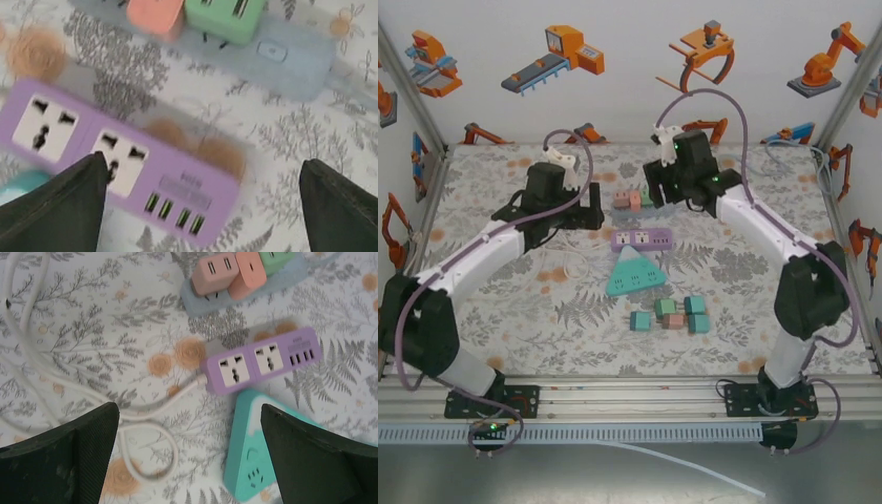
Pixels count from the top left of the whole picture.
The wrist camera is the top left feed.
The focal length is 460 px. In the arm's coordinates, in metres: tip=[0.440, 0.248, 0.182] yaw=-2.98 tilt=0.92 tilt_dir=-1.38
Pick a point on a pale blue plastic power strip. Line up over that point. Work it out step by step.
Pale blue plastic power strip: pixel (282, 50)
Where the gripper would land: (215, 147)
Gap right in the picture ≈ 0.042 m
Gap up in the picture ≈ 0.061 m
Picture right, in the arm's axes = (cos(yaw), sin(yaw)) = (cos(-2.98), sin(-2.98)) = (-0.987, -0.161)
Picture up, in the arm's axes = (-sin(yaw), cos(yaw)) = (0.161, -0.987)
Move = gap right × picture right + gap up × picture up = 0.042 × (-0.987, -0.161) + 0.061 × (0.161, -0.987) = (-0.032, -0.067) m
Goal = tip + move = (0.440, 0.248) + (-0.032, -0.067) = (0.408, 0.181) m
Distance to move = √((-0.032)² + (-0.067)²) = 0.074 m
Lined up before moving (within 0.02 m)? 0.074 ≥ 0.02, so no
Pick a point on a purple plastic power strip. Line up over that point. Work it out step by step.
Purple plastic power strip: pixel (66, 127)
Where the gripper would land: (215, 147)
Gap right in the picture ≈ -0.094 m
Gap up in the picture ≈ 0.013 m
Picture right, in the arm's axes = (cos(yaw), sin(yaw)) = (cos(-2.98), sin(-2.98)) = (-0.987, -0.161)
Picture up, in the arm's axes = (-sin(yaw), cos(yaw)) = (0.161, -0.987)
Move = gap right × picture right + gap up × picture up = -0.094 × (-0.987, -0.161) + 0.013 × (0.161, -0.987) = (0.095, 0.002) m
Goal = tip + move = (0.440, 0.248) + (0.095, 0.002) = (0.535, 0.250) m
Distance to move = √(0.095² + 0.002²) = 0.095 m
Lined up before moving (within 0.02 m)? 0.095 ≥ 0.02, so no
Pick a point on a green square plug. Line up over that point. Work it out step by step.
Green square plug: pixel (224, 6)
Where the gripper would land: (215, 147)
Gap right in the picture ≈ 0.007 m
Gap up in the picture ≈ 0.078 m
Picture right, in the arm's axes = (cos(yaw), sin(yaw)) = (cos(-2.98), sin(-2.98)) = (-0.987, -0.161)
Picture up, in the arm's axes = (-sin(yaw), cos(yaw)) = (0.161, -0.987)
Move = gap right × picture right + gap up × picture up = 0.007 × (-0.987, -0.161) + 0.078 × (0.161, -0.987) = (0.006, -0.078) m
Goal = tip + move = (0.440, 0.248) + (0.006, -0.078) = (0.446, 0.170) m
Distance to move = √(0.006² + (-0.078)²) = 0.078 m
Lined up before moving (within 0.02 m)? 0.078 ≥ 0.02, so no
